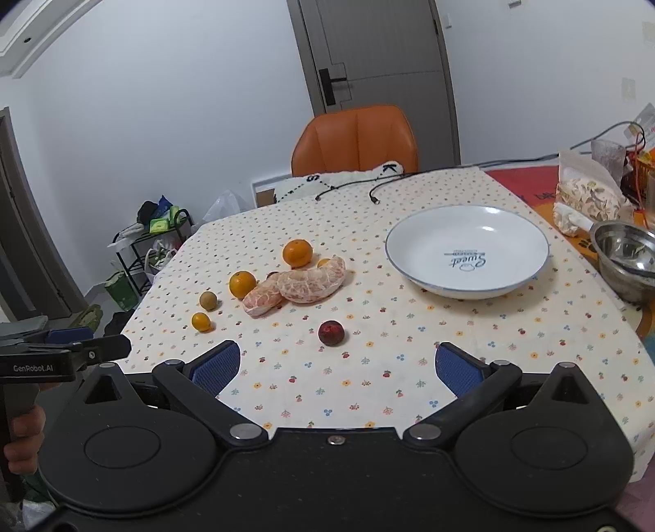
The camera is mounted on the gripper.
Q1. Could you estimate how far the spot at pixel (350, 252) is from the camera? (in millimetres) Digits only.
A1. 455

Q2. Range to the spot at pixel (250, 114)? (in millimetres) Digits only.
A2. 1666

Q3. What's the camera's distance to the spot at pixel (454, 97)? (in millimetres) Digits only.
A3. 1604

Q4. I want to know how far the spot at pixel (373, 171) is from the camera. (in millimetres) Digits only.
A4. 1002

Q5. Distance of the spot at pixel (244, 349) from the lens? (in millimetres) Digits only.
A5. 327

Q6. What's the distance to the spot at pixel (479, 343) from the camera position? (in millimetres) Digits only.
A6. 264

